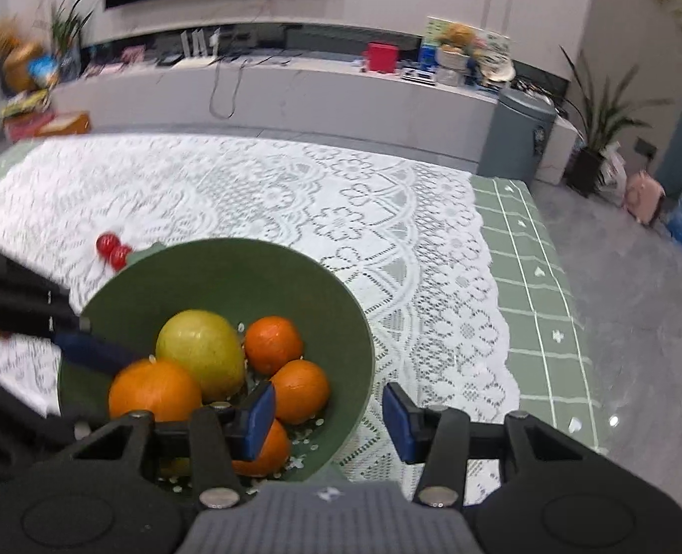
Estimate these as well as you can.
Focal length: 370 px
distance camera pixel x=497, y=87
No need to be exact. Tell me briefly. Answer: The depth is 56 inches.
Work out how far the big yellow-green fruit at x=201, y=353 is from the camera's viewpoint. No need to be exact. Tell me briefly. Answer: About 9 inches from the camera.
More than 6.6 inches between the camera and the green bowl at x=236, y=256? Write 1 for yes and 0 for no. Answer: 1
Pixel x=65, y=237 — depth? No need to be exact. Tell me briefly. Answer: It's roughly 15 inches from the lens.
Does the camera see pixel x=106, y=229 at a greater distance than pixel x=246, y=1? Write 1 for yes and 0 for no. Answer: 0
Which of pixel x=579, y=405 and pixel x=103, y=400 is at the front, depth-wise? Tell me briefly. Answer: Going with pixel x=103, y=400.
